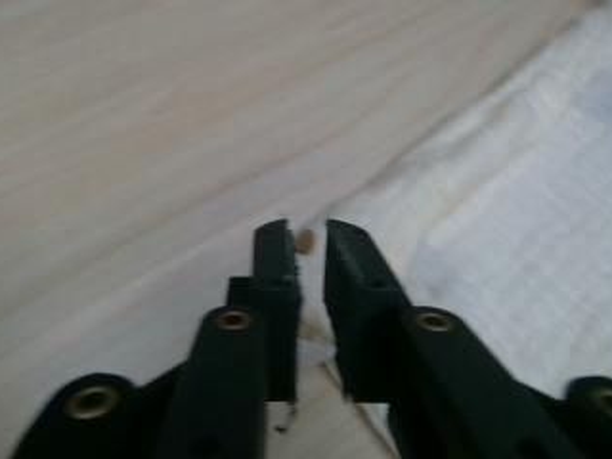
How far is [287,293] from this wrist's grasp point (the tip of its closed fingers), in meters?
0.035

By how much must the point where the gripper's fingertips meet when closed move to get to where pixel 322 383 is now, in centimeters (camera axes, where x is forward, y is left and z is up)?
(1.2, -0.5, -3.9)

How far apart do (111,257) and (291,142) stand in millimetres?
87

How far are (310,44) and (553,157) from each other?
12.4 centimetres

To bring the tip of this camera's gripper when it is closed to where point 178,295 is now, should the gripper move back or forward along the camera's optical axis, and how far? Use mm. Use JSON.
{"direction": "forward", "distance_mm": 30}

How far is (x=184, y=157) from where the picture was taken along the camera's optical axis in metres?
0.171

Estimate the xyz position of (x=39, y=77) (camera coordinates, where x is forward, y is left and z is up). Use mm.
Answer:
(185, 126, 72)

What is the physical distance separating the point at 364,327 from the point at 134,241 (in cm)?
10.6

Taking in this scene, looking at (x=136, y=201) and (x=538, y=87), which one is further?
(x=538, y=87)

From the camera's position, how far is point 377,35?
21.8 centimetres

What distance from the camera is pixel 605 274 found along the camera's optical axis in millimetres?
166

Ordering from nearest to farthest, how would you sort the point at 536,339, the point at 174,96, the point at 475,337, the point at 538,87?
the point at 475,337
the point at 536,339
the point at 174,96
the point at 538,87

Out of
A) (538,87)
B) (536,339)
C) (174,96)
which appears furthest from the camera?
(538,87)

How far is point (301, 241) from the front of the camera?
155mm

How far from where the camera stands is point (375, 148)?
0.601ft

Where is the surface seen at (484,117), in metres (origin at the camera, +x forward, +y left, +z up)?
(0.197, -0.082, 0.051)

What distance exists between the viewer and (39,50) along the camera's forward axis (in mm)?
193

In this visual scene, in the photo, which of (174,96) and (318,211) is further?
(174,96)

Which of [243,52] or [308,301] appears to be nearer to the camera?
[308,301]

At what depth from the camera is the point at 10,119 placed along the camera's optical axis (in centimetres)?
17.2

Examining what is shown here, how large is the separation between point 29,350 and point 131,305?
35mm

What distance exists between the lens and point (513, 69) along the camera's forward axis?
214 mm

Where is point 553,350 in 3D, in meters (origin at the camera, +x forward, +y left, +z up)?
(0.150, -0.085, -0.042)

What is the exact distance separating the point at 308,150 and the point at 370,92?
0.046 m

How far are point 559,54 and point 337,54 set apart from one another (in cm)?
11.5

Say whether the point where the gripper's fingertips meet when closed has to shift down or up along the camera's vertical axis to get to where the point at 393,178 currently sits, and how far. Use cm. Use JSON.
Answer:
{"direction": "up", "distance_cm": 2.9}

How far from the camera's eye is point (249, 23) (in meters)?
0.214
